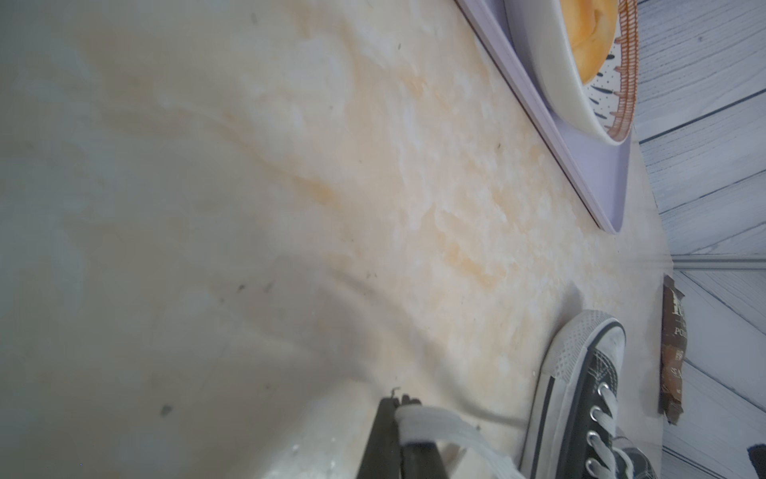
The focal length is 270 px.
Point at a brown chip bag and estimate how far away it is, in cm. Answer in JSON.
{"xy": [674, 323], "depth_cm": 55.9}
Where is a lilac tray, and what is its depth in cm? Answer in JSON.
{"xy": [594, 163], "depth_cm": 28.2}
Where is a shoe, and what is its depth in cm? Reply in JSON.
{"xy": [573, 430], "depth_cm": 18.4}
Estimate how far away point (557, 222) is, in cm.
23.2
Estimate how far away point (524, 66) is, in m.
0.169
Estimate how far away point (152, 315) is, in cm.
6.9
